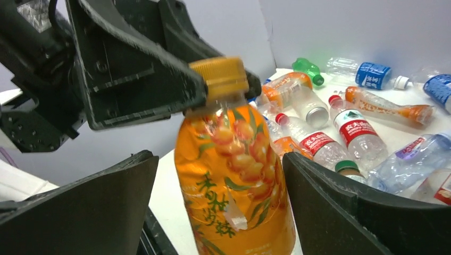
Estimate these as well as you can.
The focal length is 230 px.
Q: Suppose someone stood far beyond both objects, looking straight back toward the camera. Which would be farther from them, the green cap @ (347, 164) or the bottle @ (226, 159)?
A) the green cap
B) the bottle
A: B) the bottle
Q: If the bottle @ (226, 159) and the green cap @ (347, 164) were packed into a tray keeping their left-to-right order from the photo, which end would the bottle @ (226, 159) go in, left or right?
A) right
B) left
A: B) left
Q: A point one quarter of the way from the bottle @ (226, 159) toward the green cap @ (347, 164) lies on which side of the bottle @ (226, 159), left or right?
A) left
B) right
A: B) right
